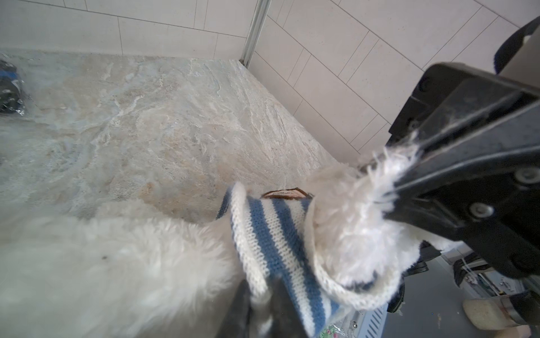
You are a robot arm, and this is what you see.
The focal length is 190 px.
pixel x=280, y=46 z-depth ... 72 cm
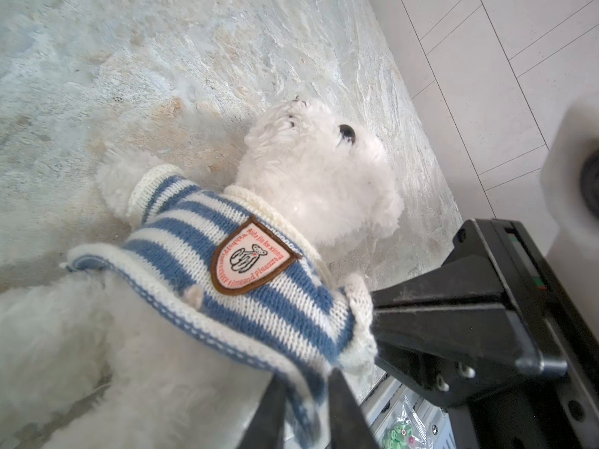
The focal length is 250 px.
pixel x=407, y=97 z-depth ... 59 cm
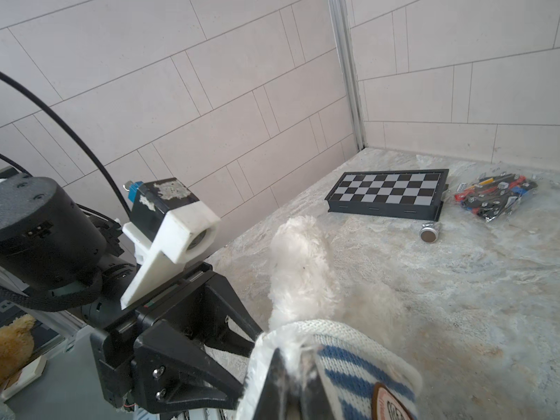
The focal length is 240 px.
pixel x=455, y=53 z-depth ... 53 cm
